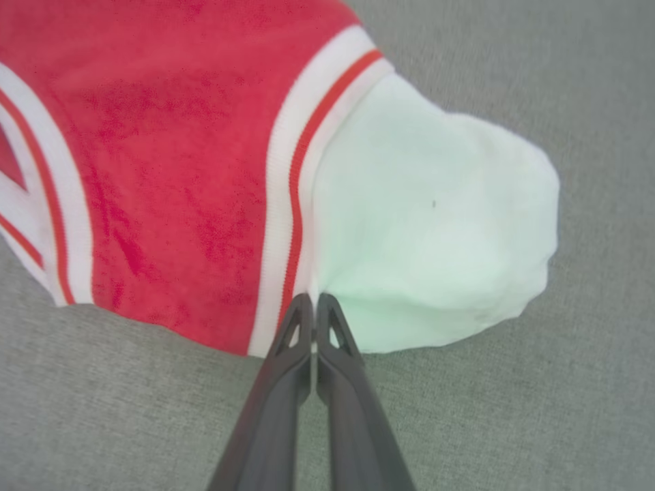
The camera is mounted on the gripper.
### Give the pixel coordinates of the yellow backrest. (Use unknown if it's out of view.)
unknown

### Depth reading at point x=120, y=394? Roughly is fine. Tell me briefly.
Along the camera's viewing axis, point x=120, y=394 is 138 millimetres out.

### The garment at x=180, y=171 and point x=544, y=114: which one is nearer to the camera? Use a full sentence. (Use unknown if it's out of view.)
Out of the garment at x=180, y=171 and point x=544, y=114, closest to the camera is the garment at x=180, y=171.

